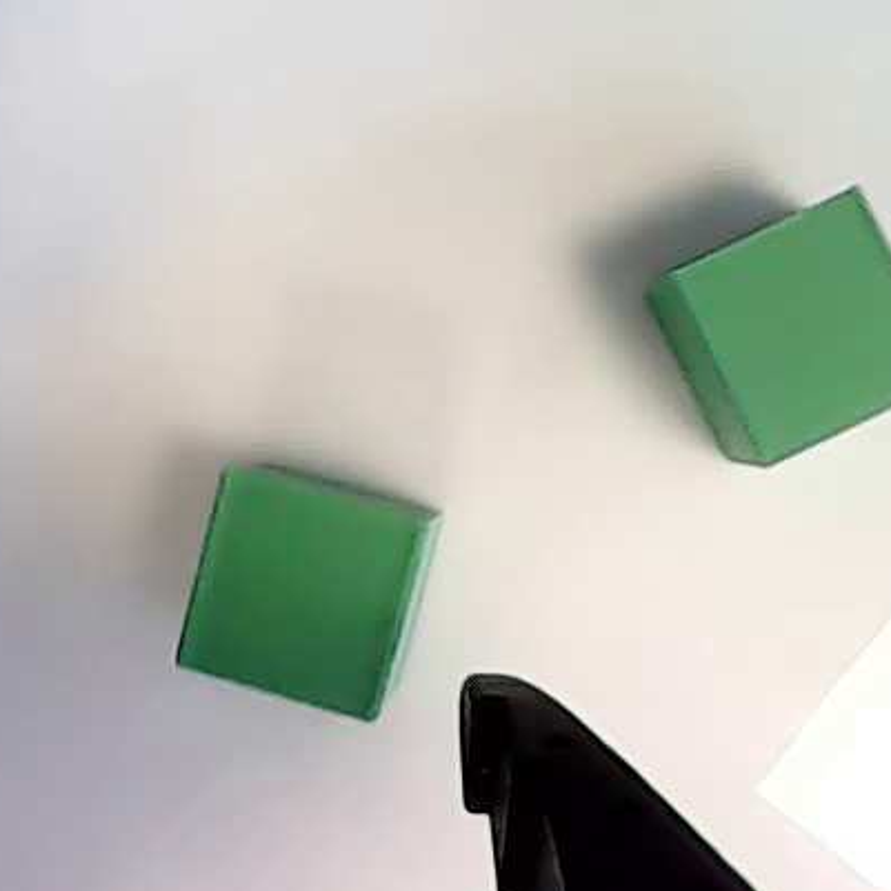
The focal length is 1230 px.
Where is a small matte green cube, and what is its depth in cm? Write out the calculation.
Location: (307, 594)
Endpoints: (201, 560), (411, 618)
Size in the image = sqrt((411 - 201)^2 + (618 - 560)^2) = 218 px
Actual size ≈ 2.2 cm
Distance from the camera = focal length * actual size / size in the image = 1230 * 2.2 / 218 = 12.4 cm
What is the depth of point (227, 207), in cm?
13.5
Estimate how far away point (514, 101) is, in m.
0.132
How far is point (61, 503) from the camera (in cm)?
13.7
